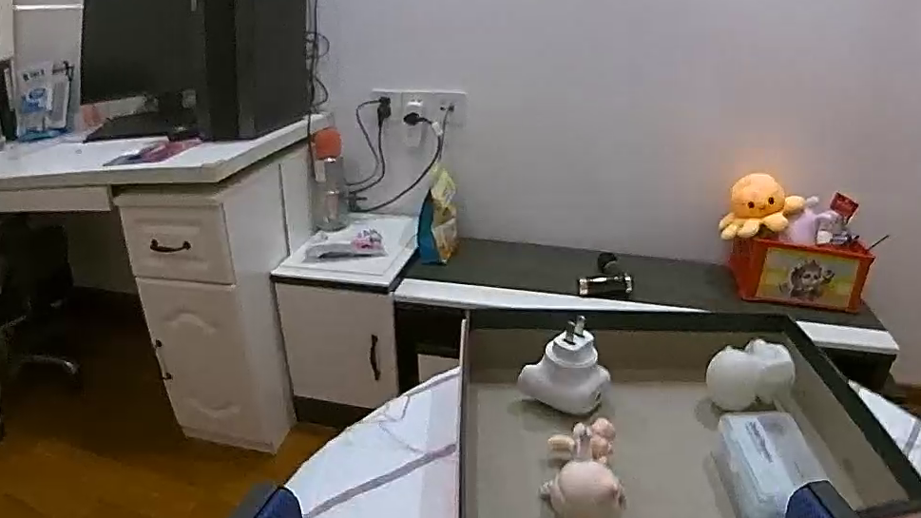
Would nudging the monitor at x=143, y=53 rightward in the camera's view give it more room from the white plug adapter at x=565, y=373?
No
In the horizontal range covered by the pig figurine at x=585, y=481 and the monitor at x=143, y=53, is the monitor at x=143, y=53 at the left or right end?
Left
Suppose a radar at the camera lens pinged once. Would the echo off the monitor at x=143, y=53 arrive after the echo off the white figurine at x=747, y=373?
Yes
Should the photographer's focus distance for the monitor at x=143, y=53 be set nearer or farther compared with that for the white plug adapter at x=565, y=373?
Farther
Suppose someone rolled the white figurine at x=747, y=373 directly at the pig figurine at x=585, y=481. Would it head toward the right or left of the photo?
Left
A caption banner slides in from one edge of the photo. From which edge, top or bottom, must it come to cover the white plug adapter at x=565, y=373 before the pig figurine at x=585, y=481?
Top
